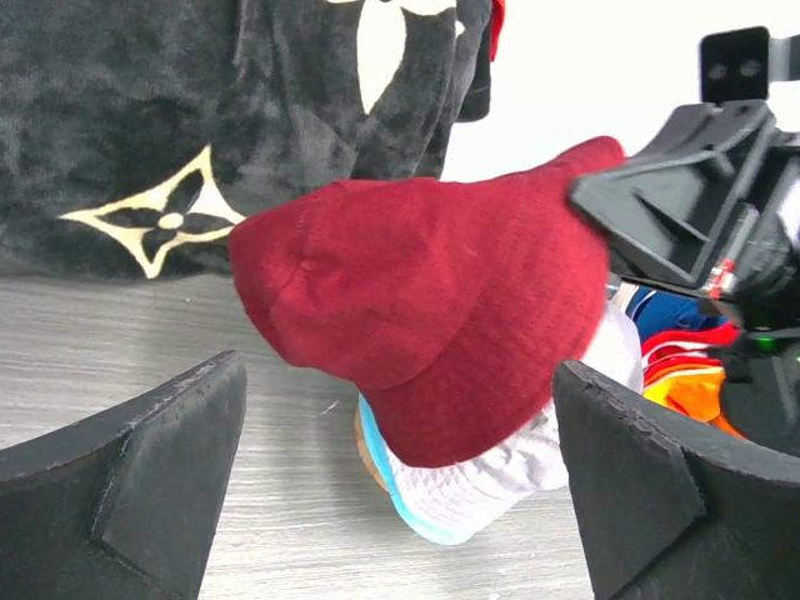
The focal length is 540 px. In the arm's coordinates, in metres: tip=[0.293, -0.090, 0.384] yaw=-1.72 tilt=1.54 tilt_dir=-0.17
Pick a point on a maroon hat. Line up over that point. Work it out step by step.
Maroon hat: pixel (421, 281)
Where the gripper would land: (190, 590)
Offset right in the picture ~ 0.028 m
Offset up in the picture ~ 0.069 m
Picture right, in the arm's axes = (cos(yaw), sin(yaw)) = (cos(-1.72), sin(-1.72)) = (-0.149, -0.989)
Picture up, in the arm's axes = (-sin(yaw), cos(yaw)) = (0.989, -0.149)
Move = offset right * picture right + offset up * picture up = 0.028 * (-0.149, -0.989) + 0.069 * (0.989, -0.149) = (0.064, -0.038) m
Target = tip + move = (0.293, -0.090) + (0.064, -0.038) = (0.357, -0.128) m
Distance to move = sqrt(0.064**2 + (-0.038)**2) = 0.074 m
Lined up before the move (within 0.02 m)? 0.074 >= 0.02, so no
